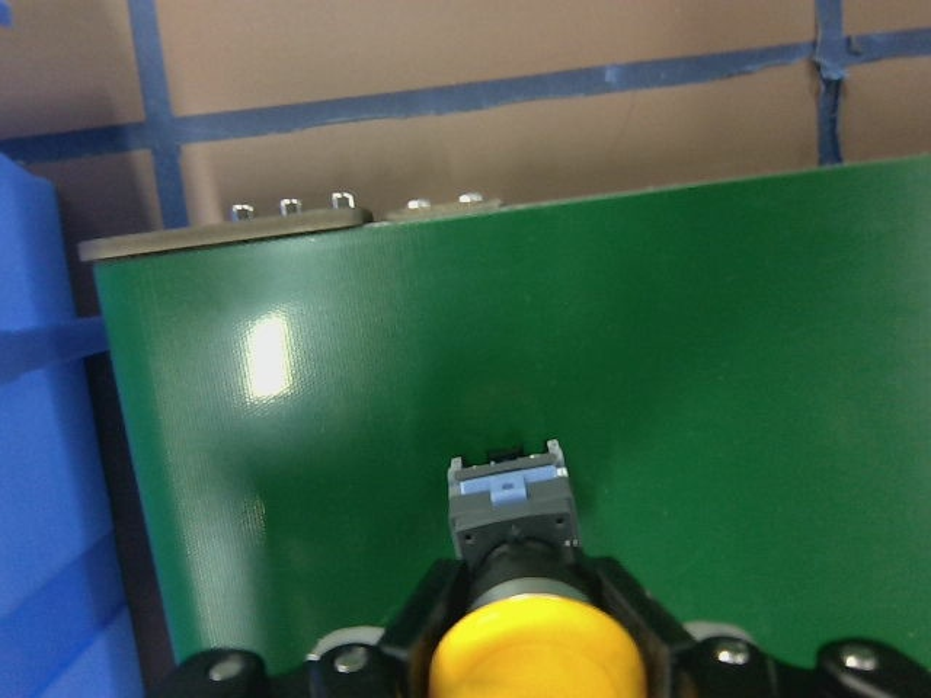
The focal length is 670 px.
How far is it from the fingertips to the yellow button seen at 531,646? (in mm) Digits only.
Answer: 45
